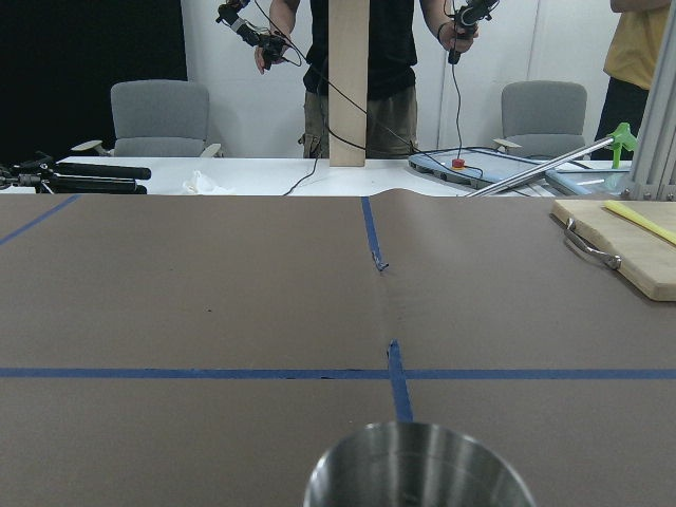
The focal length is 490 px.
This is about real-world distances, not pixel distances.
[request] What's the straight distance from the point at column 448, row 386 over to the point at column 475, row 187?
[reply] The distance is about 848 millimeters.
[request] Range to the point at column 238, row 192?
[reply] Maybe 1061 millimeters.
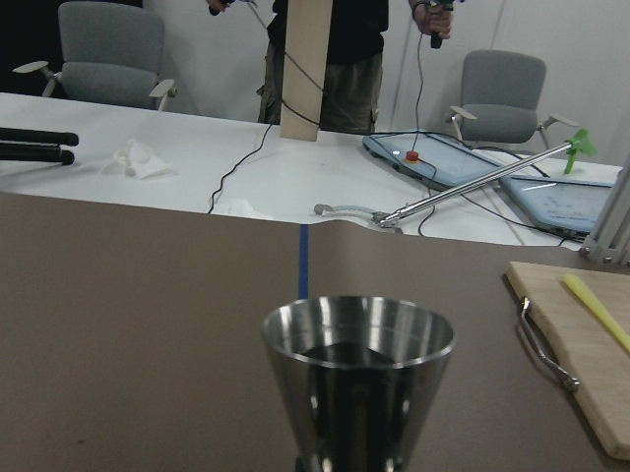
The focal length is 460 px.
[request] What's the straight distance from the point at column 519, row 444 over to the point at column 582, row 453?
[reply] The distance is about 47 millimeters.
[request] Range to the point at column 360, row 116?
[reply] Maybe 1516 millimeters.
